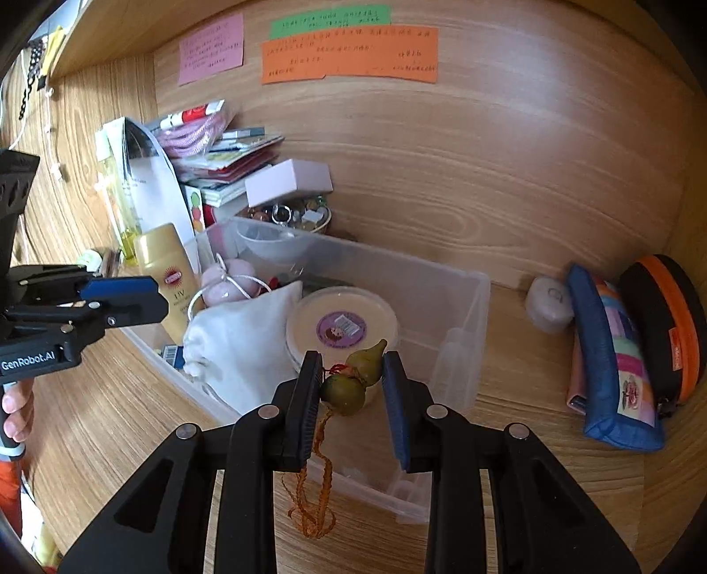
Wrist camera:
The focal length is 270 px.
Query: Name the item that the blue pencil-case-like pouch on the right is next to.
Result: A black case with an orange stripe
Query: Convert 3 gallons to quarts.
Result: 3 gallons is 12 quarts.
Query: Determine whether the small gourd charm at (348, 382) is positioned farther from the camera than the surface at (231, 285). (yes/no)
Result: no
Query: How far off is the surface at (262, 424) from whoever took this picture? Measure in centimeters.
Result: 7.0
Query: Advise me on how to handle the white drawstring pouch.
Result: Lift it gently by its gathered top.
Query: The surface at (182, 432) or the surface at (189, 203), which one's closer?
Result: surface at (182, 432)
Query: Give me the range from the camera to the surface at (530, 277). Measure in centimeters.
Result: 26.9
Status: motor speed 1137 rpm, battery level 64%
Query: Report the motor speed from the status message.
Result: The motor speed is 1137 rpm.
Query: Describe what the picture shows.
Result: A black gripper holds a small gourd with an orange tassel over a clear plastic bin of assorted items on a wooden surface, with paper notes on the wall behind.
